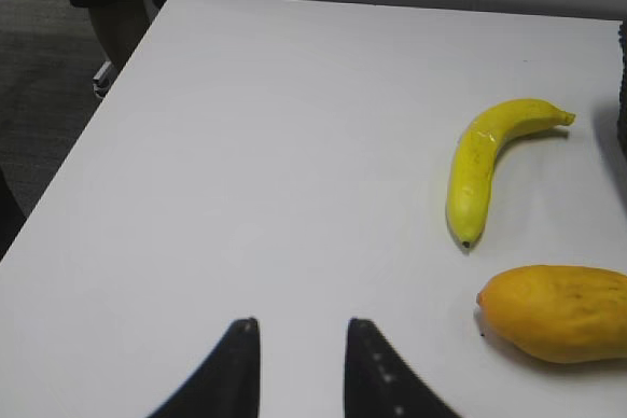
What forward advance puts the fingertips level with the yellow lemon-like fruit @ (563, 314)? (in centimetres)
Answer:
about 15.9 cm
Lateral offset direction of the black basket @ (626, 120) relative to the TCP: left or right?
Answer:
right
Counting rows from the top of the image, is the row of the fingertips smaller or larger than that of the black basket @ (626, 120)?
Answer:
larger
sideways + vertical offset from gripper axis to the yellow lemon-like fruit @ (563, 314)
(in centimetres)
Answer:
right 14.8 cm and down 8.2 cm
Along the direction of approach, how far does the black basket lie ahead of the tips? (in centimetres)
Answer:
about 31.9 cm
